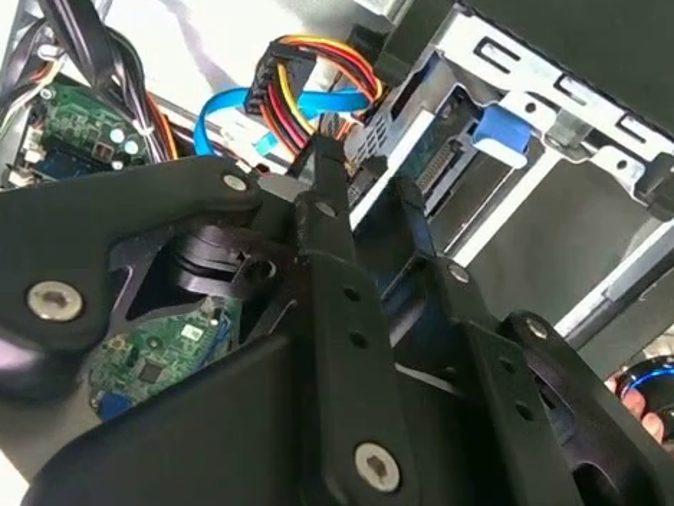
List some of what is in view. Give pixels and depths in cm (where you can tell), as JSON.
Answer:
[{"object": "carrier", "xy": [499, 135], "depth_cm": 16.4}, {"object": "blue wire", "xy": [204, 125]}]

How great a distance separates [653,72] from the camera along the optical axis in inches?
5.59

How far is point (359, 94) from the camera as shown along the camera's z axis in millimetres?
223

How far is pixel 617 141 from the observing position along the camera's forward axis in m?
0.17

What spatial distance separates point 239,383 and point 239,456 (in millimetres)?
11

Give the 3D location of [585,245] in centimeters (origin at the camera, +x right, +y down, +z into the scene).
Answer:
(9.5, -0.3, 22.1)

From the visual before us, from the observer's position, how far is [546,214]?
0.873 feet

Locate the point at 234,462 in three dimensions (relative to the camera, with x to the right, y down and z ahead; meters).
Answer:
(-0.011, 0.023, 0.065)

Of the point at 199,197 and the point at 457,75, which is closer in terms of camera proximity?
the point at 199,197

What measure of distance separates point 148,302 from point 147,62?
0.820 feet

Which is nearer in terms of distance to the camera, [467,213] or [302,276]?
[302,276]

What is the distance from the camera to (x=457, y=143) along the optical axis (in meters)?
0.18

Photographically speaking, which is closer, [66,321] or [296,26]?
[66,321]

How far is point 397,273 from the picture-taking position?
0.13 meters

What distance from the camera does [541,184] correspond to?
0.922 ft

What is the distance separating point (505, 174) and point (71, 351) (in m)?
0.15

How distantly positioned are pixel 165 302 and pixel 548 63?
0.11 meters

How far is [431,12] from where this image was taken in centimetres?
13.7
